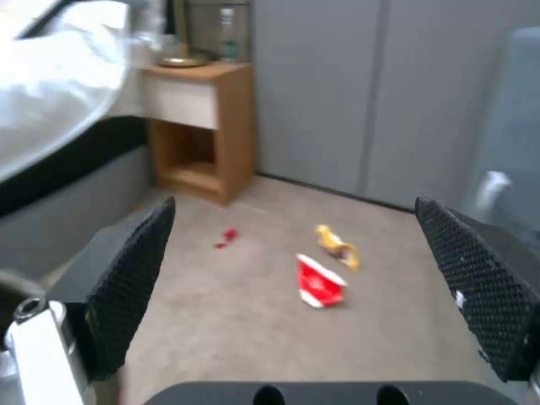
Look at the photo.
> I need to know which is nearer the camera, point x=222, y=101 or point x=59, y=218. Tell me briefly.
Point x=59, y=218 is nearer the lens.
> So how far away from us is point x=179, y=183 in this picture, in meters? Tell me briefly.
I'd estimate 1.365 meters.
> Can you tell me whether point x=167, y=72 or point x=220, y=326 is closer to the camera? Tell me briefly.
Closer: point x=220, y=326
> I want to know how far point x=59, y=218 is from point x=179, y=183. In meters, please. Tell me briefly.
0.533 meters
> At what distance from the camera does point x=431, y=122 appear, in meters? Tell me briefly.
Approximately 1.089 meters.
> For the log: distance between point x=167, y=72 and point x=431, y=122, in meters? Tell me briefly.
1.080 meters or so.
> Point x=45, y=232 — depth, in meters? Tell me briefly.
That's 0.875 meters.
